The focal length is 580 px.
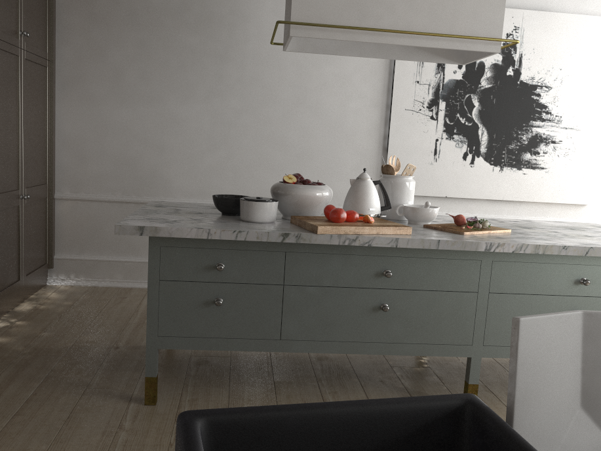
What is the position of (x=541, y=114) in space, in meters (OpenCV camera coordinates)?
(1.70, -0.79, 4.13)

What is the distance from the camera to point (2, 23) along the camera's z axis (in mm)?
3010

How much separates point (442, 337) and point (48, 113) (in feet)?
9.45

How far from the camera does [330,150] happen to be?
4059mm

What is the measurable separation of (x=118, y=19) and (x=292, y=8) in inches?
74.6

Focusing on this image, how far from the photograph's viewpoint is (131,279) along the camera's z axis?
4022 mm

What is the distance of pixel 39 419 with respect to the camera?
2.10 metres

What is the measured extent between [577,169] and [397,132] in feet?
4.44

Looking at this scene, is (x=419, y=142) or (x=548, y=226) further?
(x=419, y=142)

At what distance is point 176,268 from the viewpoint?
7.21ft

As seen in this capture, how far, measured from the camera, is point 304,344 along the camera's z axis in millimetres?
2290

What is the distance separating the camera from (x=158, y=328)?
222 centimetres

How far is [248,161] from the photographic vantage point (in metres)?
4.01

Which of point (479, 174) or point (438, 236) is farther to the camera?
point (479, 174)

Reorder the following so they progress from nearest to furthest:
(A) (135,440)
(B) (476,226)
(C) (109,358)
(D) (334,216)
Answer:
(A) (135,440)
(D) (334,216)
(B) (476,226)
(C) (109,358)

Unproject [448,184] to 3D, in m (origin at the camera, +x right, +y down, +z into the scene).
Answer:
(1.05, -0.29, 4.14)

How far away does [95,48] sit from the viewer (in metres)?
3.81

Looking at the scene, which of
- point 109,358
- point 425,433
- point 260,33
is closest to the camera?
point 425,433

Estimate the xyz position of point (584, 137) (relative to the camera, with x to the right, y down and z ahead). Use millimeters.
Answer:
(2038, -627, 4192)

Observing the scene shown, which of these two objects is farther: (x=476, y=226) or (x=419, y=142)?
(x=419, y=142)

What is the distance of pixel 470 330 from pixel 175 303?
1176 mm

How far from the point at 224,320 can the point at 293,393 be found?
484mm

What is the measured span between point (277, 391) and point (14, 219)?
74.4 inches
